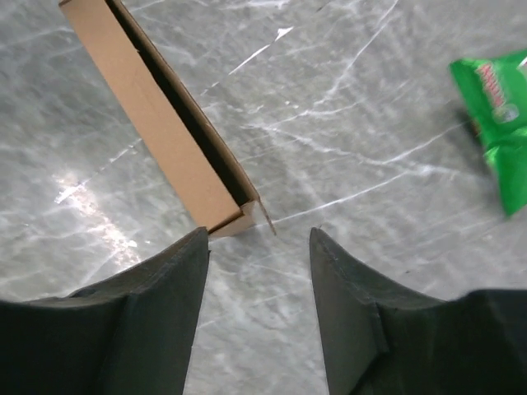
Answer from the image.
If someone looks at a mirrored copy of this photo, which side, right or left, should they search for the green snack bag at column 492, row 84?
=> left
Starting at the middle of the photo, does the path to the green snack bag at column 492, row 84 head towards or away from the left border?
=> away from
